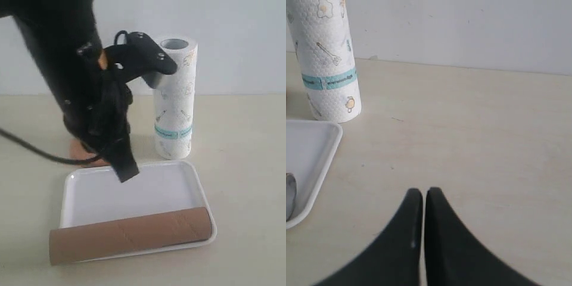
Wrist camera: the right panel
Prompt: Operator here: in the gripper camera, should I jog up or down to aim at the roll at [327, 59]?
Response: up

Prompt: In the direction the fingers point, how far is the roll at [327, 59] ahead of the jaws (mm)? Leave out the unit.
Response: 317

Prompt: Estimate the left/right move needed to align the gripper with the roll at [327, 59]. (Unit: mm)
Response: 133 to the left

Prompt: Say whether the tray at [290, 149] is less than 600 millimetres from the pincer tips. (yes/no)
Response: yes

